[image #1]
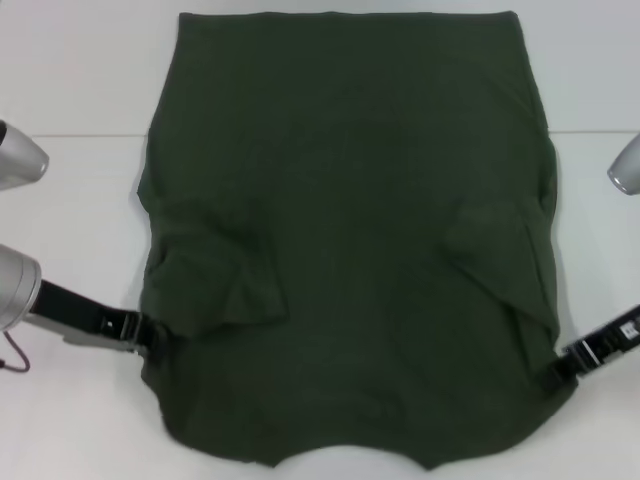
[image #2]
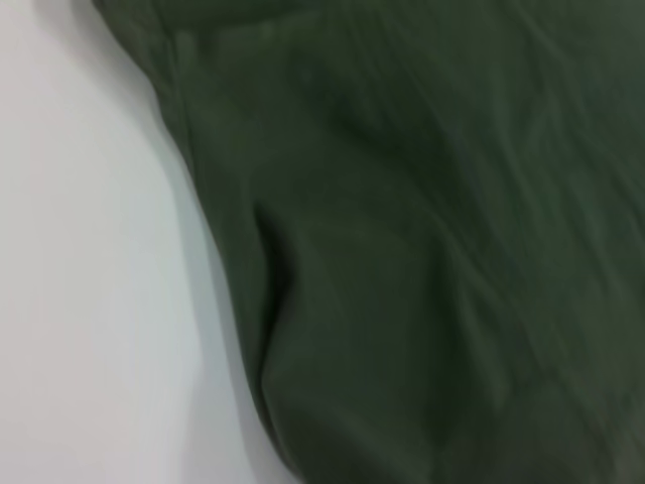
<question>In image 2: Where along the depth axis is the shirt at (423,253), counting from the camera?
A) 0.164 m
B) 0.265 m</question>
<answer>B) 0.265 m</answer>
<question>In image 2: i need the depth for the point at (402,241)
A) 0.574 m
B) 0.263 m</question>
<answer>B) 0.263 m</answer>
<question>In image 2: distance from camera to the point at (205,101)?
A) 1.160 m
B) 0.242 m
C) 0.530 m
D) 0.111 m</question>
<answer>B) 0.242 m</answer>
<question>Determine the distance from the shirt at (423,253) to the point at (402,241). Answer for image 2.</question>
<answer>0.011 m</answer>
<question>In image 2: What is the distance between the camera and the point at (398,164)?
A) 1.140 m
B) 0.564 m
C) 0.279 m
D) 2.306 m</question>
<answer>C) 0.279 m</answer>
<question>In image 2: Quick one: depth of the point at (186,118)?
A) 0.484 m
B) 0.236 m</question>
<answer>B) 0.236 m</answer>
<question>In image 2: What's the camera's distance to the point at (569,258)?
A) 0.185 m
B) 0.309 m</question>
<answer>B) 0.309 m</answer>
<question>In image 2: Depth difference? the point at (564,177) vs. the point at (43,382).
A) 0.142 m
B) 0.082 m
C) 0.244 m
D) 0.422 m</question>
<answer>A) 0.142 m</answer>
